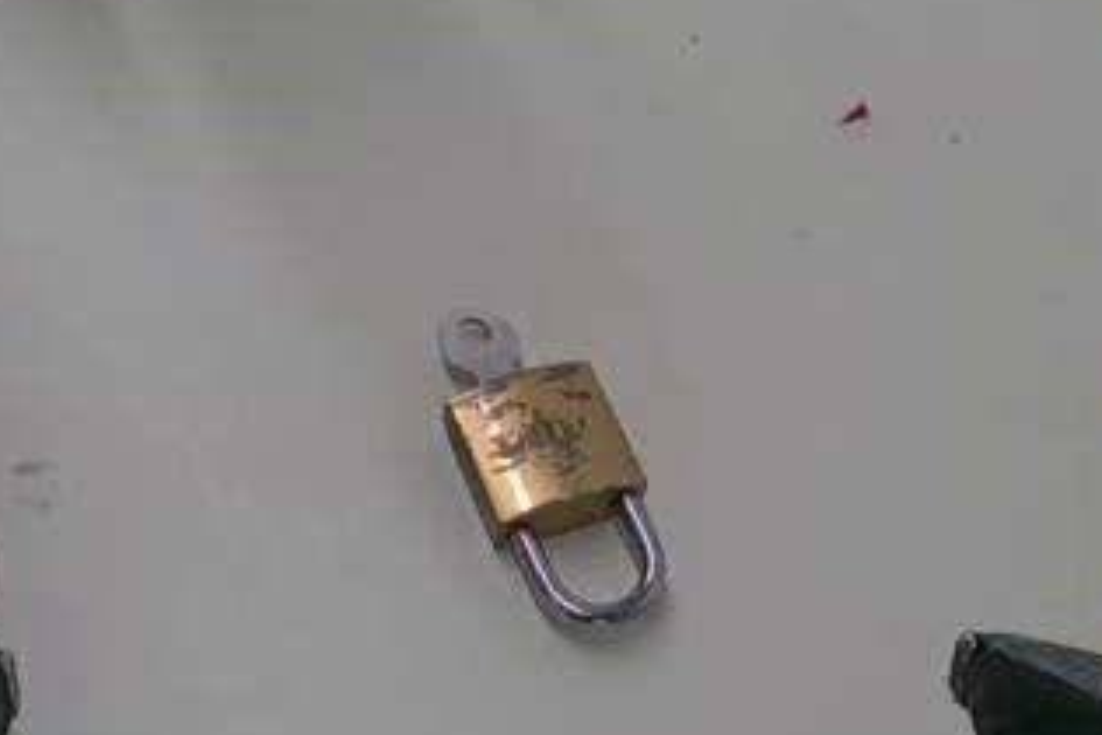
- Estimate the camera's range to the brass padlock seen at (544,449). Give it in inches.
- Roughly 8.0in from the viewpoint.
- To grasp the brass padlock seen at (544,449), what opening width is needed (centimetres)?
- Best guess: 2.4cm.
